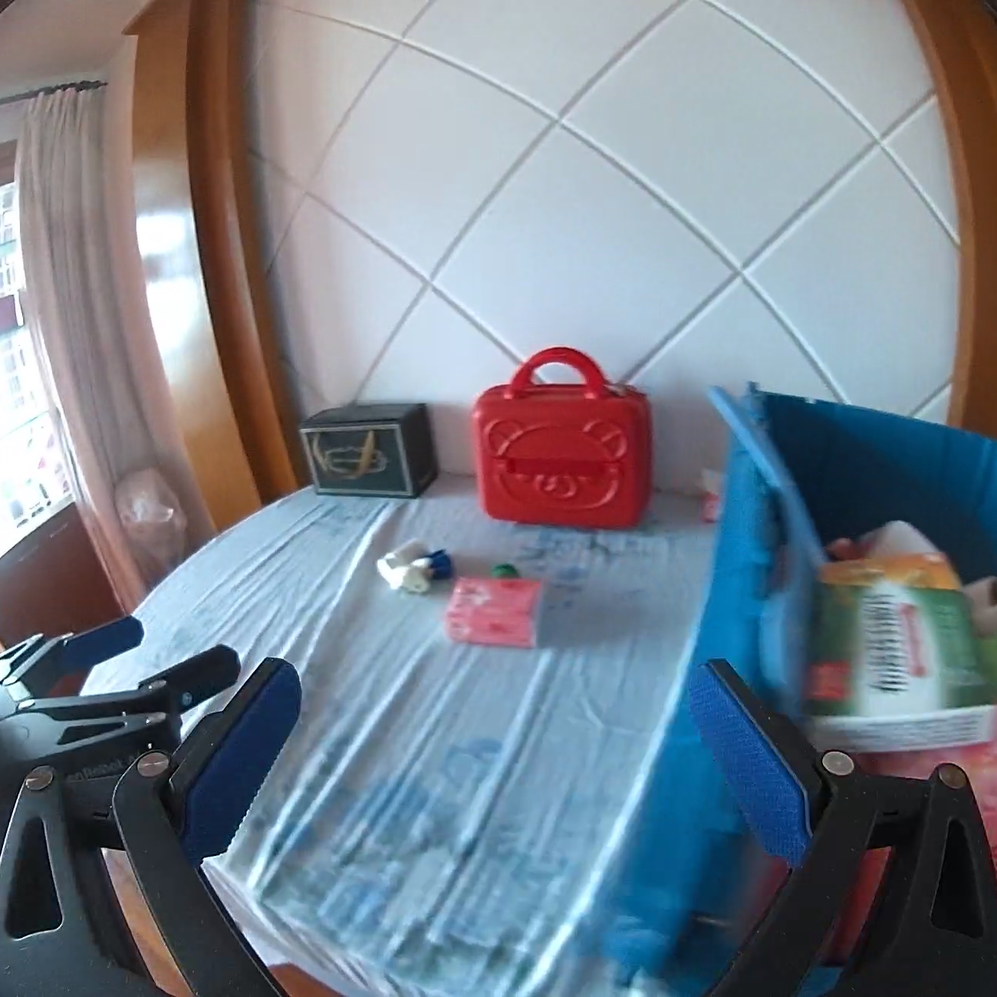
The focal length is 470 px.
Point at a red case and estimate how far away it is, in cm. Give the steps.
Location: (562, 455)
Edges: (562, 347), (562, 525)
Size in the image = 525 - 347 = 178 px
Real size ≈ 29.9 cm
Distance from the camera = focal length · real size / size in the image = 470 · 29.9 / 178 = 78.9 cm
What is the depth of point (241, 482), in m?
1.173
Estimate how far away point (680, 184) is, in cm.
60.7
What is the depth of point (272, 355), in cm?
102.6
